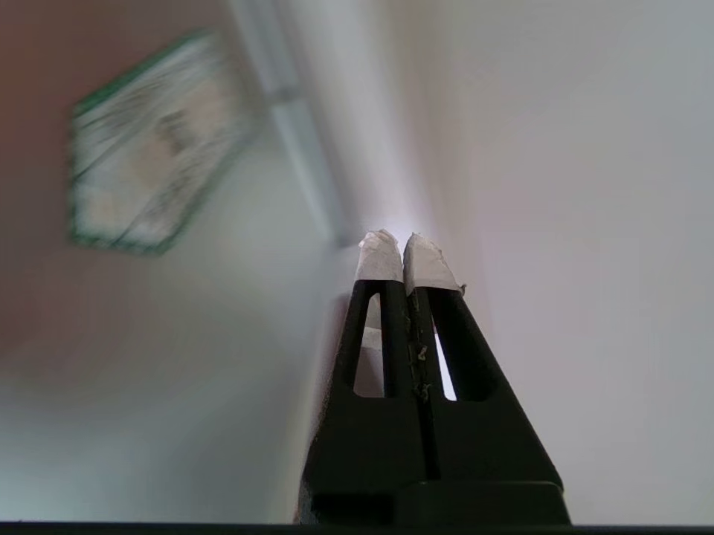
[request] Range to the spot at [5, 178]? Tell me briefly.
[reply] Close to 37.1cm.
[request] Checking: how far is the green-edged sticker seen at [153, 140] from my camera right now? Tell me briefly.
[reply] Roughly 46.9cm from the viewpoint.
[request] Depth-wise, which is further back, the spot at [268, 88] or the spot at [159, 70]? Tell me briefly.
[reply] The spot at [268, 88] is the more distant one.
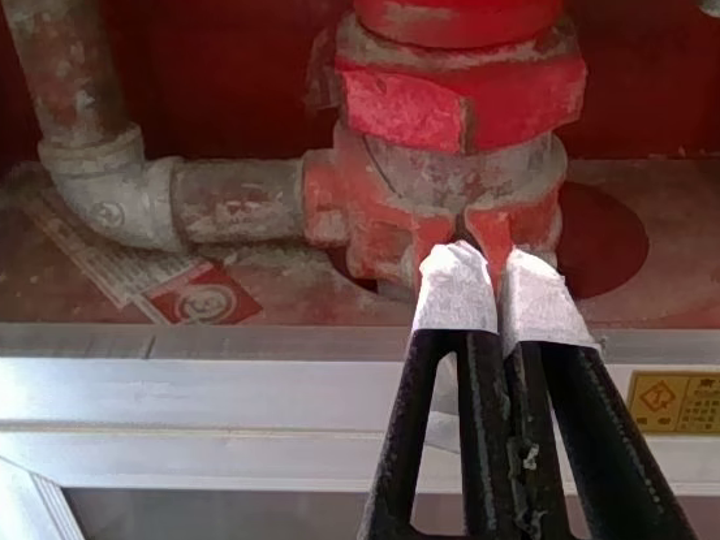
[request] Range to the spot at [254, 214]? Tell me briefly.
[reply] Close to 36.4cm.
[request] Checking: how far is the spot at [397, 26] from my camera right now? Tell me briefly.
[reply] Roughly 29.0cm from the viewpoint.
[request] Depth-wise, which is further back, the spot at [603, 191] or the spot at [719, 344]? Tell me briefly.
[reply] The spot at [603, 191] is the more distant one.
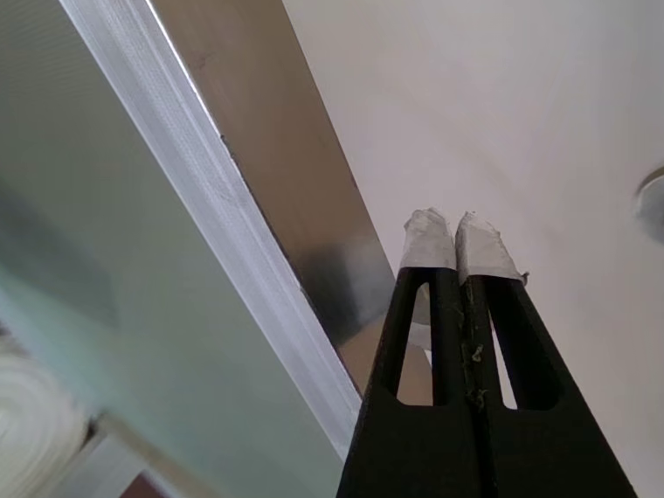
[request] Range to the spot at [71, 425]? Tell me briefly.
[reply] Close to 69.5cm.
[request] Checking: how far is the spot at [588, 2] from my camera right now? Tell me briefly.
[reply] Roughly 24.6cm from the viewpoint.
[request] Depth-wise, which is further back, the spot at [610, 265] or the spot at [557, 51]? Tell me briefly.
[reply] The spot at [610, 265] is the more distant one.
